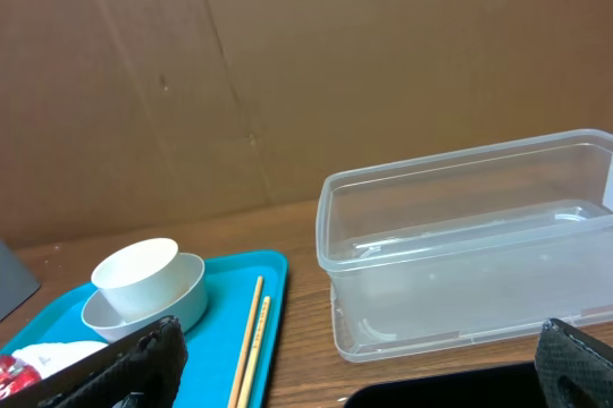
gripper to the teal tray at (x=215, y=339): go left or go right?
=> left
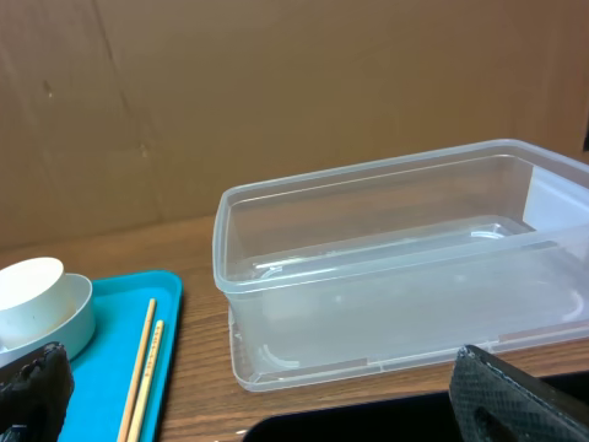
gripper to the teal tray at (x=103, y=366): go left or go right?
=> left
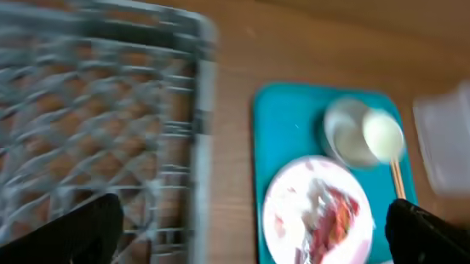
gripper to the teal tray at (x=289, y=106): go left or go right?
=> right
